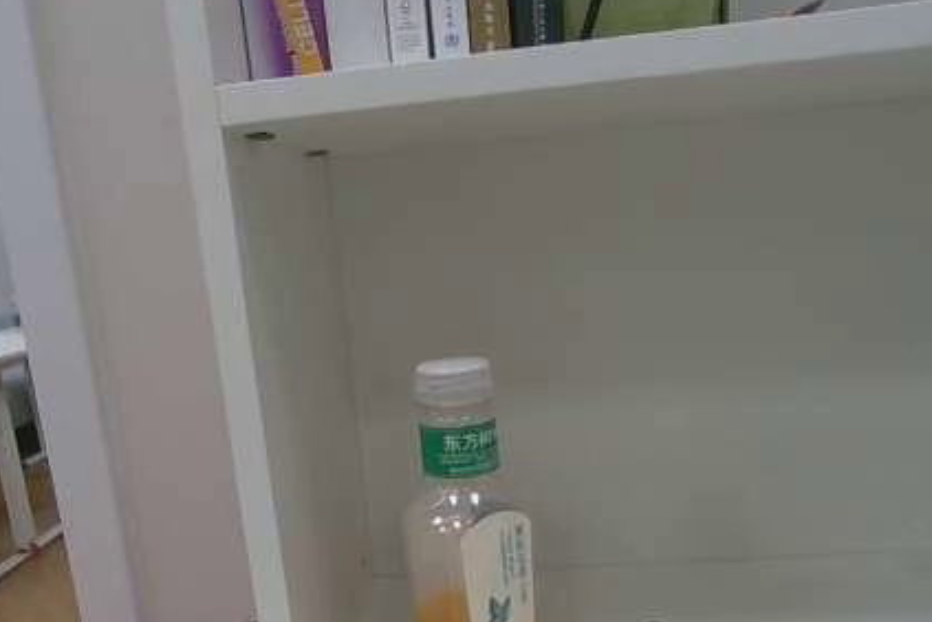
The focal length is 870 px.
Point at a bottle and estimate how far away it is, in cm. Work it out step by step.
Location: (463, 539)
Opposite edges: (406, 542), (529, 533)
Apparent size = √((529 − 406)² + (542 − 533)²) = 123 px
Actual size ≈ 6.5 cm
Depth = focal length × actual size / apparent size = 870 × 6.5 / 123 = 46.0 cm
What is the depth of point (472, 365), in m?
0.440
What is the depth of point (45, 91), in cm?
64.3
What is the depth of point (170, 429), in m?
0.705
